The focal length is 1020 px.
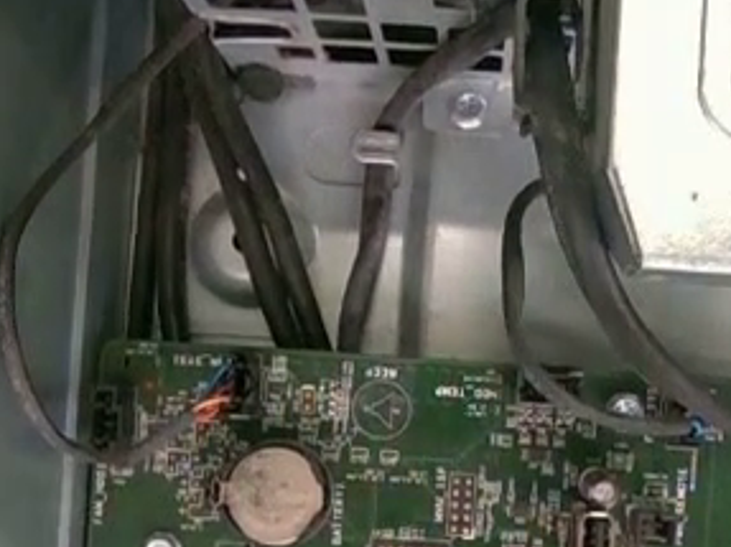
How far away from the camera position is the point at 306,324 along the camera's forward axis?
22.5 cm

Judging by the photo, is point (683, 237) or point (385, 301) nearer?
point (683, 237)

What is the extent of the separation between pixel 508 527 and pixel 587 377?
0.035 metres

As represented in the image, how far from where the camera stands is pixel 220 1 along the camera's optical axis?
7.80 inches

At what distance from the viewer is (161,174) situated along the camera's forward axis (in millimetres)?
234

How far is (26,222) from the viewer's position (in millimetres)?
183

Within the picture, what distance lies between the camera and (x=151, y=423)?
21.4 cm

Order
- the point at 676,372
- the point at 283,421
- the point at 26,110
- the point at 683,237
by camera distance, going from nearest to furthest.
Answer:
the point at 683,237, the point at 676,372, the point at 26,110, the point at 283,421

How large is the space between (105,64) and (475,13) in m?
0.077

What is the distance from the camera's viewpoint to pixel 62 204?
0.665 feet

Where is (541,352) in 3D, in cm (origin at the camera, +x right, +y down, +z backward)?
(3.9, 1.7, -22.0)

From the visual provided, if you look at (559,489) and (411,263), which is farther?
(411,263)

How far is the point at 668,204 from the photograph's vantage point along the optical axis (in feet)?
0.421

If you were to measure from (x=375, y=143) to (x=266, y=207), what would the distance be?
28mm

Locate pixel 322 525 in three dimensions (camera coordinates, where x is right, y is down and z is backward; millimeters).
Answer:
(-9, 53, -208)

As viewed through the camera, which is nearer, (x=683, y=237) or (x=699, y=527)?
(x=683, y=237)

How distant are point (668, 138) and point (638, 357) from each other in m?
0.040

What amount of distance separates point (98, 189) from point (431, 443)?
3.42 inches

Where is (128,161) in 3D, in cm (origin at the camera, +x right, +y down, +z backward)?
(-5.1, -2.4, -23.2)

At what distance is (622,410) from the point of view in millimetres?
203

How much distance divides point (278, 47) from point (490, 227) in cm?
5.9

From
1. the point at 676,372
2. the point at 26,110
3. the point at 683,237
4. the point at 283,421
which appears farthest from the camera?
the point at 283,421

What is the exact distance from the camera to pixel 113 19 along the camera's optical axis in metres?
0.221
